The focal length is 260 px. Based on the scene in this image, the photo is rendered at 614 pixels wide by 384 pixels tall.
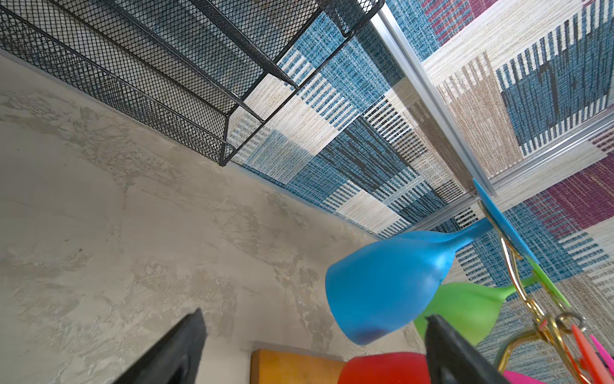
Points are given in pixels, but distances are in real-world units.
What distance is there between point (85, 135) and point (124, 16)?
0.161m

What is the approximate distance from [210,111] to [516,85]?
0.662 metres

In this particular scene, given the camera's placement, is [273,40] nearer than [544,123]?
Yes

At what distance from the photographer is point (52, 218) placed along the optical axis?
284 mm

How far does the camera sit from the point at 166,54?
1.286ft

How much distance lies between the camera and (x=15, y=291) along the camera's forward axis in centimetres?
23.9

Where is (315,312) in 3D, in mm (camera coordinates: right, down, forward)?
(16, 214, 500)

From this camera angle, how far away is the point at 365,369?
8.80 inches

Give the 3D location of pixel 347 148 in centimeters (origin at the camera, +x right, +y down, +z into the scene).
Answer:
(10.1, -10.3, 63.6)

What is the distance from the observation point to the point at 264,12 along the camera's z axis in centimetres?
38.8

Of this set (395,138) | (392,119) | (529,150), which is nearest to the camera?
(392,119)

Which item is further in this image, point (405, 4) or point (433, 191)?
point (433, 191)

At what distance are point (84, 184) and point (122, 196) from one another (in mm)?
42

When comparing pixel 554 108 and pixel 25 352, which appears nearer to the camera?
pixel 25 352

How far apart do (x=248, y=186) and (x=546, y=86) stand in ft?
2.365

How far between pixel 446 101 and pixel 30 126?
71.3 centimetres

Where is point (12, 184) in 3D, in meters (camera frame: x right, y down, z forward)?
(-0.306, -0.008, 0.274)

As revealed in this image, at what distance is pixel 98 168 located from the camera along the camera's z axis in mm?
346

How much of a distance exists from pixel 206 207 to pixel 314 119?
276 millimetres

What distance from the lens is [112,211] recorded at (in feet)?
1.086

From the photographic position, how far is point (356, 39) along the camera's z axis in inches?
17.48

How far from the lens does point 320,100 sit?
52.2 cm

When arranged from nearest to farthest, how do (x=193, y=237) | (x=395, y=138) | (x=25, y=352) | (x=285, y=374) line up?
(x=25, y=352) → (x=285, y=374) → (x=193, y=237) → (x=395, y=138)
